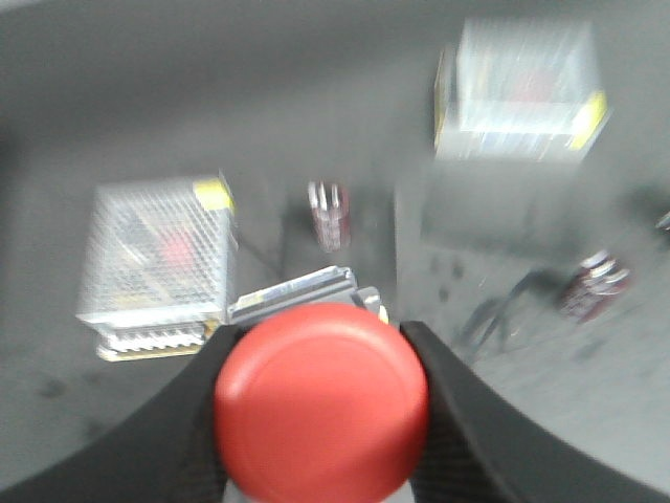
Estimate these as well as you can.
* **viewer distance to the surface at x=107, y=305:** 38 cm
* **farther from lens, the surface at x=81, y=247 or the surface at x=268, y=406:** the surface at x=81, y=247
* **d(the surface at x=24, y=369, the surface at x=268, y=406):** 39 cm
* **the surface at x=386, y=385 depth estimate:** 9 cm
* **farthest of the surface at x=300, y=366 and the surface at x=24, y=369:** the surface at x=24, y=369
* **the surface at x=489, y=263 depth estimate:** 42 cm
